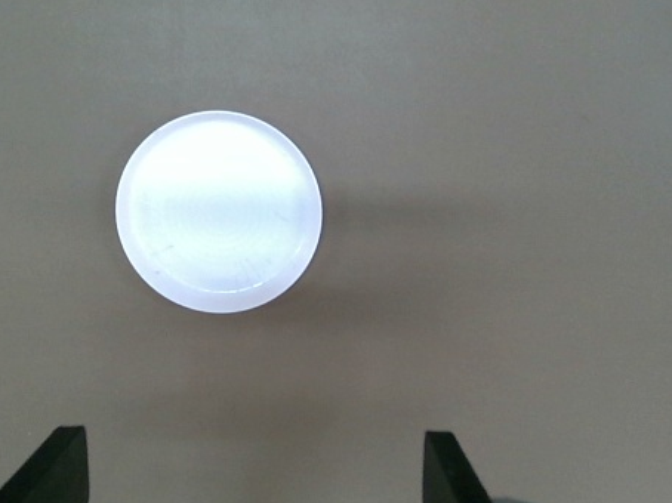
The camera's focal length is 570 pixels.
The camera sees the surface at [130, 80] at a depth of 48.8cm.
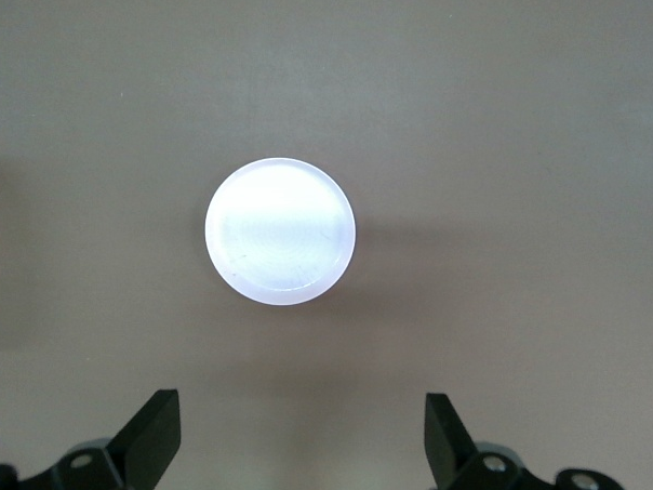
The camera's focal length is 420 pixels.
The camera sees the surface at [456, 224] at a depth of 53.5cm.
